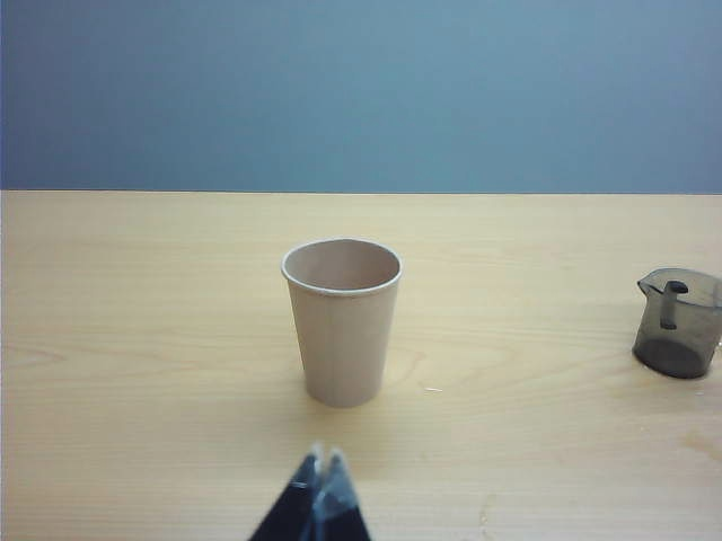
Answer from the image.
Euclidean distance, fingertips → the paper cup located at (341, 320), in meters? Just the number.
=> 0.201
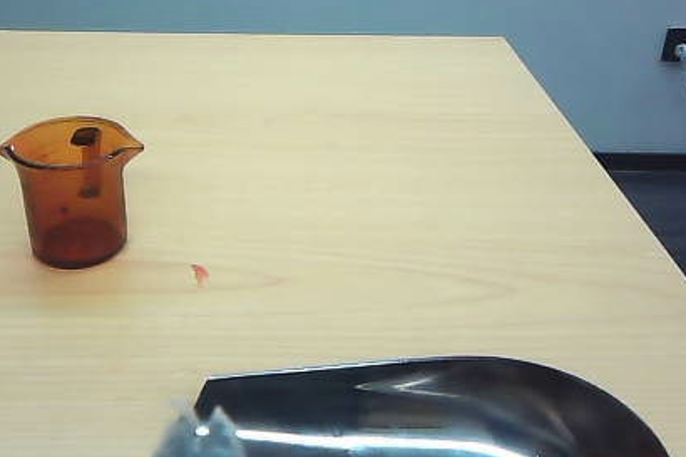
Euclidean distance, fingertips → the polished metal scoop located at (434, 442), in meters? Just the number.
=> 0.198
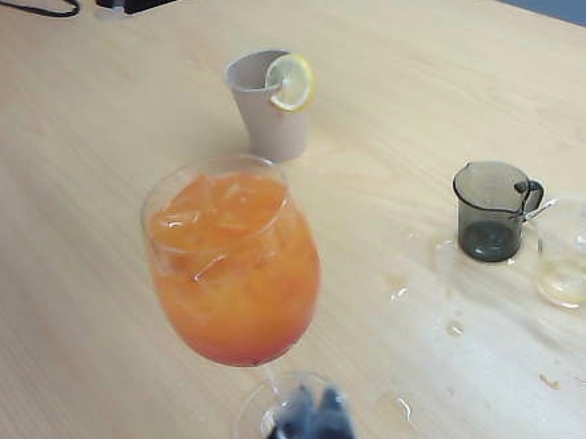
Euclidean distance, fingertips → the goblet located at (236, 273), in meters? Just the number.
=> 0.162
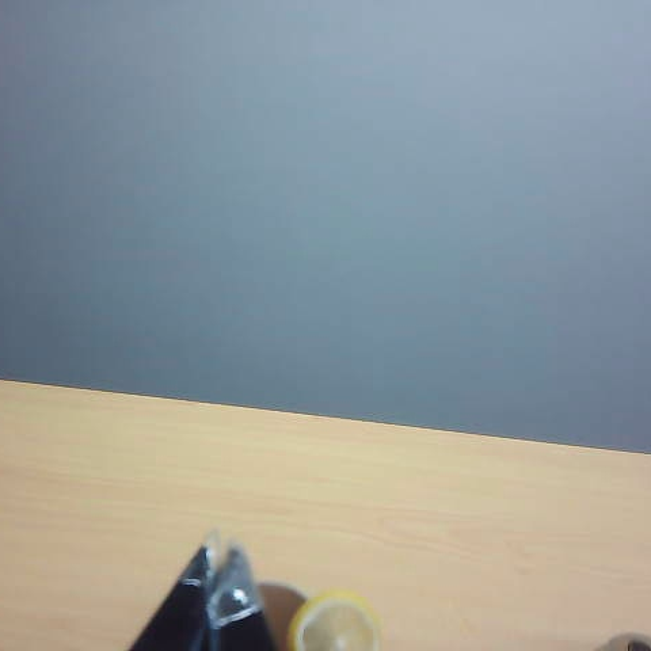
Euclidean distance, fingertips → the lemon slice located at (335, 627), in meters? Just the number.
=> 0.275
